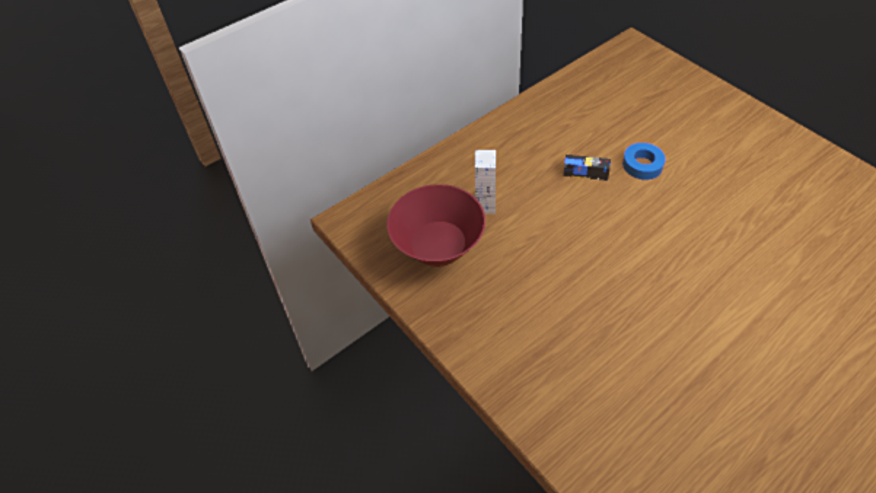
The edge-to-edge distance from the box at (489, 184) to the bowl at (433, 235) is 11 mm.
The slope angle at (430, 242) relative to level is 0 degrees.
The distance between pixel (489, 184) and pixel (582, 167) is 162 mm.
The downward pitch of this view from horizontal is 53 degrees.
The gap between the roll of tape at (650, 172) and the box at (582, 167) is 26 mm.
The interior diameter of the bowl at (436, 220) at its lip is 129 mm.
